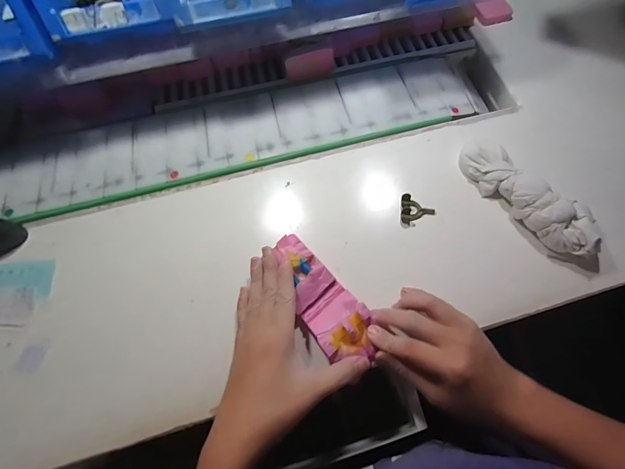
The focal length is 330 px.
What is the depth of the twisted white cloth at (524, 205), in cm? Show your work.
Edges: (460, 153), (598, 252)
True size ≈ 20.4 cm
Size in the image = √((598 - 460)² + (252 - 153)²) = 170 px
Depth = focal length × true size / size in the image = 330 × 20.4 / 170 = 39.6 cm
